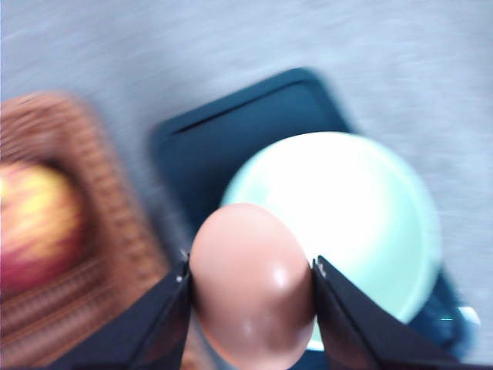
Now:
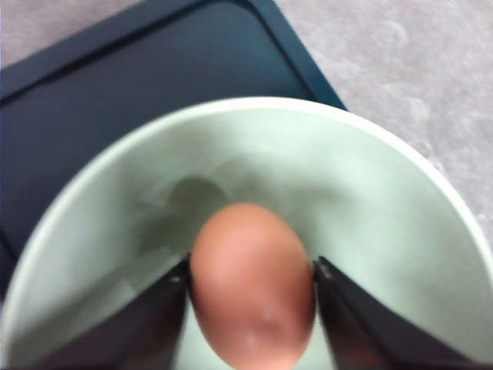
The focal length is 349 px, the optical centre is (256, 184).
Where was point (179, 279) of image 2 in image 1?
on the gripper
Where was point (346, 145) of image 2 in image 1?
[363, 158]
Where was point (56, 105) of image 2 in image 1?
[208, 134]
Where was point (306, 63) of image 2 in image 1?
[342, 120]
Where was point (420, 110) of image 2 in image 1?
[406, 149]
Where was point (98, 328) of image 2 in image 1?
on the gripper
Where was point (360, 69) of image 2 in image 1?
[372, 124]
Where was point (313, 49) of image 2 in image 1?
[345, 112]
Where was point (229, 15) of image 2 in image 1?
[299, 92]
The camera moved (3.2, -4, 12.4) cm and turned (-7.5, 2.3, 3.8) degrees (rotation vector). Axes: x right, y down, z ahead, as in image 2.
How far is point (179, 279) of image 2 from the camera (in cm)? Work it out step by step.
Match in image 1: it moves with the camera, so can't triangulate
Estimated depth ~ 10.8 cm
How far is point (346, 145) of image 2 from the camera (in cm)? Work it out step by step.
Match in image 1: (363, 158)
Lens distortion: small
With the camera's turn undone = (363, 158) rotated by (7.5, -2.3, -3.8) degrees = (346, 105)
Disparity in y = 105 - 145 = -40 px
Pixels from centre = 105 - 184 = -79 px
Depth = (focal length * move down - pixels from centre * move ahead) / disparity = (349 * (-4) - (-79) * 12.4) / (-40) = (-1396 - (-979.6)) / (-40) = -416.4 / (-40) = 10.4 cm
